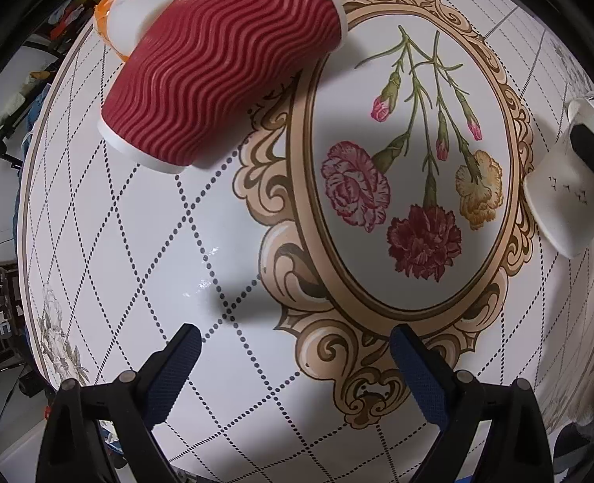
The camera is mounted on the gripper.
which one closer to camera, the patterned tabletop at (155, 245) or the point at (154, 81)? Answer in JSON.
Answer:
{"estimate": "point at (154, 81)"}
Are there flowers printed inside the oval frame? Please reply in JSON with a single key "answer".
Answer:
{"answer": "yes"}
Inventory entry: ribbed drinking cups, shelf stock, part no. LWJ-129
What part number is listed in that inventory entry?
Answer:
The part number listed is LWJ-129.
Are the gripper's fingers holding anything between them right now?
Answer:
No, there is nothing held between the fingers.
closer to camera: the red ribbed paper cup at (218, 76) or the point at (264, 161)? Answer in JSON.
Answer:
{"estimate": "red ribbed paper cup at (218, 76)"}
what depth is the point at (313, 426) at
(in m) Answer in JSON.
Answer:
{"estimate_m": 0.139}
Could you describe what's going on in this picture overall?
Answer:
Two dark gripper fingers reach over a pale tabletop decorated with dotted diagonal lines and an ornate oval frame around printed flowers. A red cup with wavy ridges lies on its side near the top, and part of a white cup-like object shows at the right. Some clutter is visible beyond the table's edge on the left.
